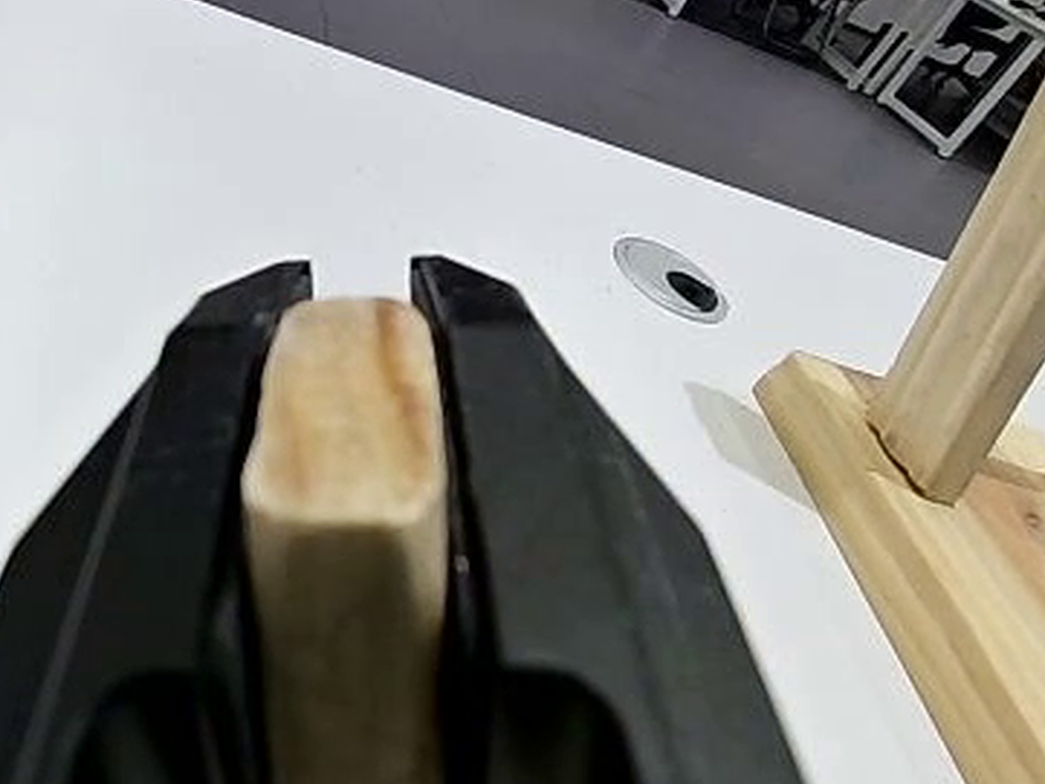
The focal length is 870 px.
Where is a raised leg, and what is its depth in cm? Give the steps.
Pixel: (348, 522)
Opposite edges: (259, 612), (442, 611)
Size in the image = √((442 − 259)² + (612 − 611)²) = 183 px
Real size ≈ 1.2 cm
Distance from the camera = focal length × real size ÷ size in the image = 870 × 1.2 ÷ 183 = 5.7 cm
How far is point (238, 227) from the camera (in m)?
0.318
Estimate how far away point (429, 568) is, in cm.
6.0
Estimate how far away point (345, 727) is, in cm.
6.2
